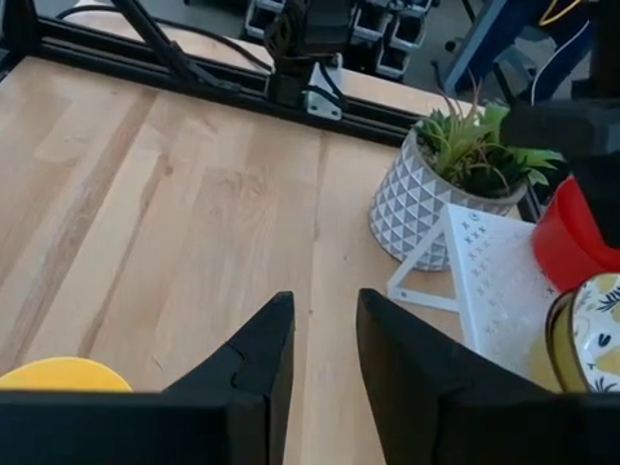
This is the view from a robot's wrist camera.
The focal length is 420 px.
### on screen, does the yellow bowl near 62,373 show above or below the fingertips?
In the image, the yellow bowl near 62,373 is below the fingertips.

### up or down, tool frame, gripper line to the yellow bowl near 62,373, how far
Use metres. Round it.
Around 0.14m down, I think.

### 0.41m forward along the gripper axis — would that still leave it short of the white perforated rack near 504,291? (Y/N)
N.

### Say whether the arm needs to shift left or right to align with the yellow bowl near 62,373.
That's left.

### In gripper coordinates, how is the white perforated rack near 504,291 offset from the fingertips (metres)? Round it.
Move the gripper 0.16m right, 0.09m down and 0.18m forward.

